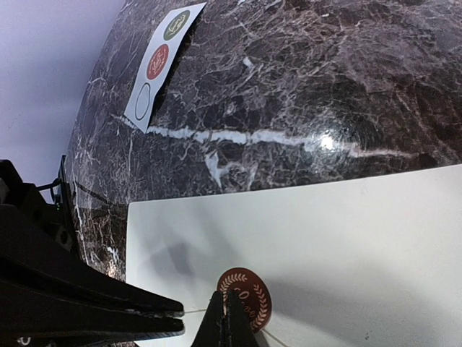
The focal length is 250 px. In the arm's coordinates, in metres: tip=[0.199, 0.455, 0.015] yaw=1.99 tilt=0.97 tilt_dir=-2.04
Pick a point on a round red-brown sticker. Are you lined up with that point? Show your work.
Round red-brown sticker: at (241, 280)
Spot straight below the gripper: (225, 299)
Error right in the picture ≈ 0.005 m
Error up in the picture ≈ 0.009 m
Picture right, in the arm's axes = (cos(yaw), sin(yaw)) = (cos(1.99), sin(1.99)) = (-0.407, 0.913)
Picture up, in the arm's axes = (-sin(yaw), cos(yaw)) = (-0.913, -0.407)
Move = error right × picture right + error up × picture up = 0.005 × (-0.407, 0.913) + 0.009 × (-0.913, -0.407) = (-0.010, 0.001) m
New position = tip + move = (0.199, 0.455) + (-0.010, 0.001) = (0.189, 0.456) m
Distance to move = √((-0.010)² + 0.001²) = 0.010 m
Lined up (within 0.02 m)? 0.010 < 0.02, so yes
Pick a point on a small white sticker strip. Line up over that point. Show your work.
Small white sticker strip: at (169, 34)
Spot straight below the gripper: (225, 299)
Error right in the picture ≈ -0.064 m
Error up in the picture ≈ 0.185 m
Picture right, in the arm's axes = (cos(yaw), sin(yaw)) = (cos(1.99), sin(1.99)) = (-0.407, 0.913)
Picture up, in the arm's axes = (-sin(yaw), cos(yaw)) = (-0.913, -0.407)
Move = error right × picture right + error up × picture up = -0.064 × (-0.407, 0.913) + 0.185 × (-0.913, -0.407) = (-0.143, -0.134) m
New position = tip + move = (0.199, 0.455) + (-0.143, -0.134) = (0.056, 0.321) m
Distance to move = √((-0.143)² + (-0.134)²) = 0.196 m
Lined up before the move (within 0.02 m)? 0.196 ≥ 0.02, so no
